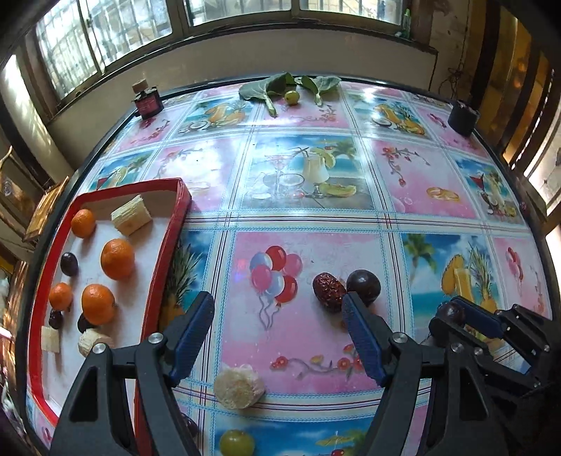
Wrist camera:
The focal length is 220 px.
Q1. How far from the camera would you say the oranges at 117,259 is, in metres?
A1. Roughly 0.143 m

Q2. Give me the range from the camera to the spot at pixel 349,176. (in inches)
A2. Roughly 8.2 in

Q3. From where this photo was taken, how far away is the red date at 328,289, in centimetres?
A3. Roughly 13.4 cm

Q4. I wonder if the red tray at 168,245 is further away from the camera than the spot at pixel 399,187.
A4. Nope

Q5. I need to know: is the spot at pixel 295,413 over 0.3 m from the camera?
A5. Nope

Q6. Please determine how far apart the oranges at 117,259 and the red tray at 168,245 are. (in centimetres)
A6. Roughly 5.1 cm

